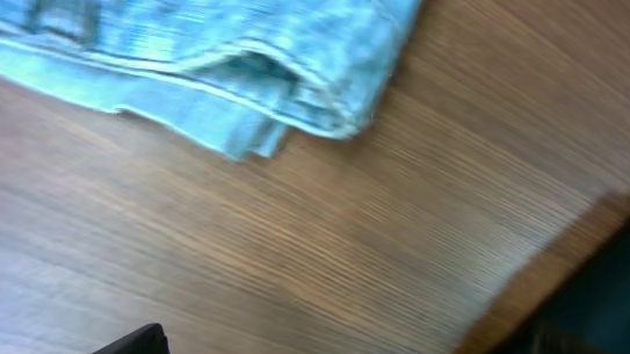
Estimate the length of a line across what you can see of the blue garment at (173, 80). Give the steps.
Actual span ≈ 16.1 cm
Edge pixels: (7, 80), (388, 80)
Span in pixels = 388 - 7 = 381 px
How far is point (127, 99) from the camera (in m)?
0.151
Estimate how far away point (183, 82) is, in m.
0.149
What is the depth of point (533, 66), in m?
0.221
